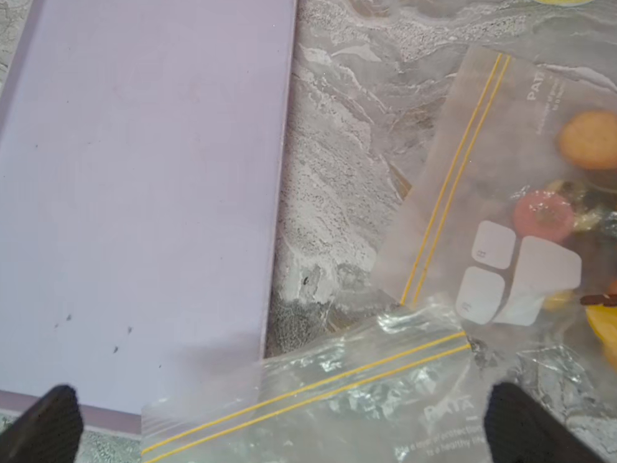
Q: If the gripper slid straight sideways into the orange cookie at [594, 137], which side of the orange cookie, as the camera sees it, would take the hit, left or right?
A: left
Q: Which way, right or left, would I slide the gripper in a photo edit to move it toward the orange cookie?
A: right
